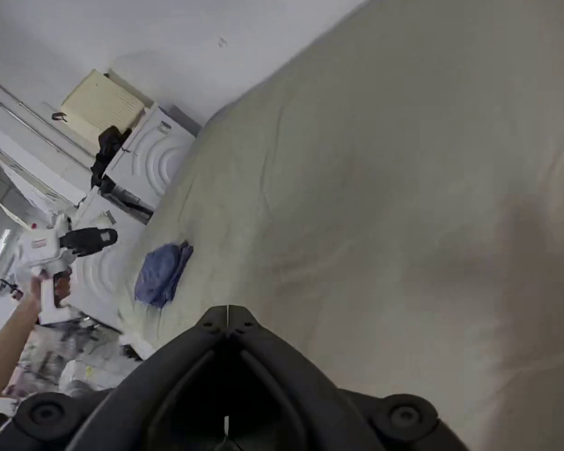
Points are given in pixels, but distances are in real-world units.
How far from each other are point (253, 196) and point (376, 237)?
1.012 ft

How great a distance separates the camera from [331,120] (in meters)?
0.478

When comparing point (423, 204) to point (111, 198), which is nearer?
point (423, 204)

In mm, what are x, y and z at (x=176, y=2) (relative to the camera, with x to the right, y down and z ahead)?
(-434, -1012, 817)

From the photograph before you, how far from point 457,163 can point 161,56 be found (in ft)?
4.883

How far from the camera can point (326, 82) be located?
579mm

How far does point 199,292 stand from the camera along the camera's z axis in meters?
0.495

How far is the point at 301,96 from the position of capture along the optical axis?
63.8cm

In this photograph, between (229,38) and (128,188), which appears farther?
(128,188)

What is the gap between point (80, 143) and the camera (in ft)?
5.376

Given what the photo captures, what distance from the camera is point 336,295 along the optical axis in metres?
0.292

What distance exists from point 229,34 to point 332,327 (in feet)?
4.023

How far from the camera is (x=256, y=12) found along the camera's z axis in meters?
0.839

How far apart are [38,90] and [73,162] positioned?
779 mm

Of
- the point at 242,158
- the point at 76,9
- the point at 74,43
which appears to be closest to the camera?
the point at 242,158

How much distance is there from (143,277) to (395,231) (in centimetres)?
64.3

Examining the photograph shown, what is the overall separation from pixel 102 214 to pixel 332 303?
121.8 centimetres

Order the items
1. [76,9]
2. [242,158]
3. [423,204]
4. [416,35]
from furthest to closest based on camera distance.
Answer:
1. [76,9]
2. [242,158]
3. [416,35]
4. [423,204]

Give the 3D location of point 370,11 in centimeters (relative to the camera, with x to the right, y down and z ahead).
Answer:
(32.5, -66.1, 62.3)

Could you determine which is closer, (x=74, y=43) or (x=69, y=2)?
(x=69, y=2)

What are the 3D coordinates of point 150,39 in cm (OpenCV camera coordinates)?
(-66.0, -98.9, 101.2)

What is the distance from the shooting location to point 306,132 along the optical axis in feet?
1.719

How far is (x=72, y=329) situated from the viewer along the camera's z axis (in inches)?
100.10
